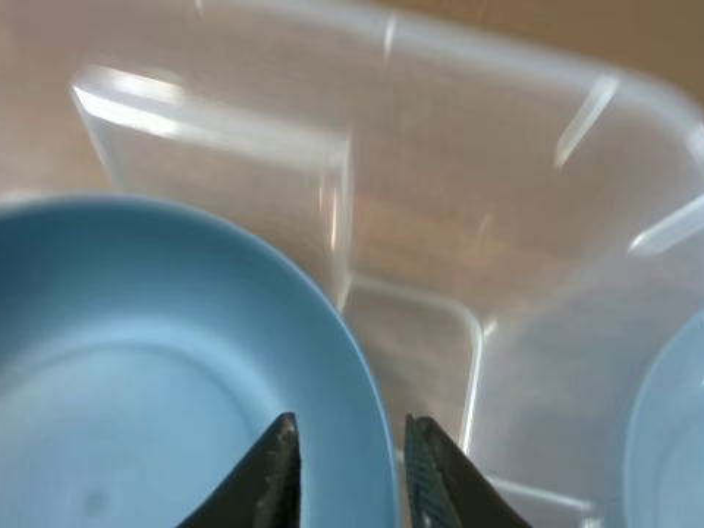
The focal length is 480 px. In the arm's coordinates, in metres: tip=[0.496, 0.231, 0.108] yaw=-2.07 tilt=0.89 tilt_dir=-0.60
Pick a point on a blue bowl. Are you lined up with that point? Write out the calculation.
Blue bowl: pixel (121, 335)
Going straight down, the gripper lands at: (330, 466)
Error right in the picture ≈ -0.076 m
Error up in the picture ≈ 0.037 m
Picture right, in the arm's axes = (cos(yaw), sin(yaw)) = (cos(-2.07), sin(-2.07)) = (-0.479, -0.878)
Picture up, in the arm's axes = (-sin(yaw), cos(yaw)) = (0.878, -0.479)
Move = error right × picture right + error up × picture up = -0.076 × (-0.479, -0.878) + 0.037 × (0.878, -0.479) = (0.069, 0.049) m
Target = tip + move = (0.496, 0.231) + (0.069, 0.049) = (0.565, 0.280) m
Distance to move = √(0.069² + 0.049²) = 0.085 m
Lined up (within 0.02 m)? 0.085 ≥ 0.02, so no
